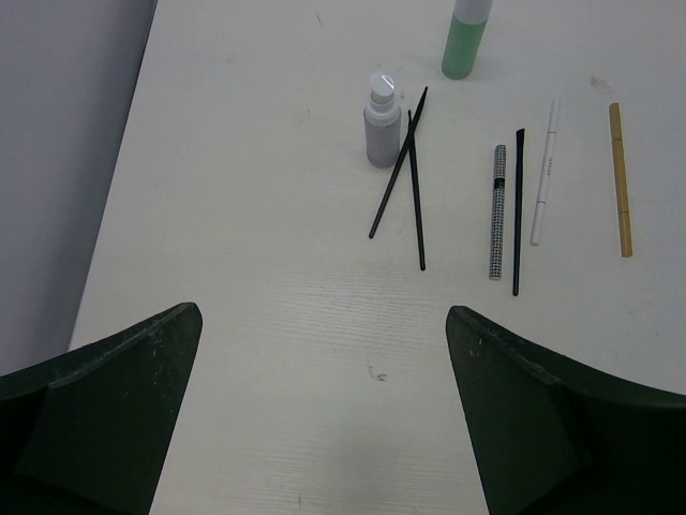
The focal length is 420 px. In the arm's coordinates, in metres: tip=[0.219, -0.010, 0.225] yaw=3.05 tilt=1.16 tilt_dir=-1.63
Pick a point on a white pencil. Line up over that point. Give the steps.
White pencil: at (547, 166)
Where the gripper would land: (351, 353)
Error right in the picture: about 0.181 m
Error up in the picture: about 0.168 m
Picture right, in the arm's axes = (cos(yaw), sin(yaw)) = (cos(3.05), sin(3.05)) = (-0.996, 0.091)
Picture up, in the arm's axes = (-sin(yaw), cos(yaw)) = (-0.091, -0.996)
Move = error right * picture right + error up * picture up = 0.181 * (-0.996, 0.091) + 0.168 * (-0.091, -0.996) = (-0.196, -0.151) m
Target = tip + move = (0.219, -0.010) + (-0.196, -0.151) = (0.023, -0.161) m
Length of the move = sqrt((-0.196)^2 + (-0.151)^2) = 0.247 m
Already lined up (within 0.02 m)? 0.247 >= 0.02, so no
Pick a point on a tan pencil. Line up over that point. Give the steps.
Tan pencil: at (615, 120)
Where the gripper would land: (351, 353)
Error right in the picture: about 0.250 m
Error up in the picture: about 0.214 m
Picture right, in the arm's axes = (cos(yaw), sin(yaw)) = (cos(3.05), sin(3.05)) = (-0.996, 0.091)
Picture up, in the arm's axes = (-sin(yaw), cos(yaw)) = (-0.091, -0.996)
Move = error right * picture right + error up * picture up = 0.250 * (-0.996, 0.091) + 0.214 * (-0.091, -0.996) = (-0.268, -0.190) m
Target = tip + move = (0.219, -0.010) + (-0.268, -0.190) = (-0.049, -0.200) m
Length of the move = sqrt((-0.268)^2 + (-0.190)^2) = 0.329 m
Already lined up (within 0.02 m)? 0.329 >= 0.02, so no
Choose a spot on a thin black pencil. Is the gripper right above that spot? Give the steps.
Thin black pencil: at (420, 106)
Where the gripper would land: (351, 353)
Error right in the picture: about 0.068 m
Error up in the picture: about 0.233 m
Picture right, in the arm's axes = (cos(yaw), sin(yaw)) = (cos(3.05), sin(3.05)) = (-0.996, 0.091)
Picture up, in the arm's axes = (-sin(yaw), cos(yaw)) = (-0.091, -0.996)
Move = error right * picture right + error up * picture up = 0.068 * (-0.996, 0.091) + 0.233 * (-0.091, -0.996) = (-0.089, -0.226) m
Target = tip + move = (0.219, -0.010) + (-0.089, -0.226) = (0.130, -0.236) m
Length of the move = sqrt((-0.089)^2 + (-0.226)^2) = 0.243 m
Lined up (within 0.02 m)? 0.243 >= 0.02, so no
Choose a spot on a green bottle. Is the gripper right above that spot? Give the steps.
Green bottle: at (465, 58)
Where the gripper would land: (351, 353)
Error right in the picture: about 0.110 m
Error up in the picture: about 0.269 m
Picture right, in the arm's axes = (cos(yaw), sin(yaw)) = (cos(3.05), sin(3.05)) = (-0.996, 0.091)
Picture up, in the arm's axes = (-sin(yaw), cos(yaw)) = (-0.091, -0.996)
Move = error right * picture right + error up * picture up = 0.110 * (-0.996, 0.091) + 0.269 * (-0.091, -0.996) = (-0.134, -0.258) m
Target = tip + move = (0.219, -0.010) + (-0.134, -0.258) = (0.085, -0.268) m
Length of the move = sqrt((-0.134)^2 + (-0.258)^2) = 0.291 m
Lined up (within 0.02 m)? 0.291 >= 0.02, so no
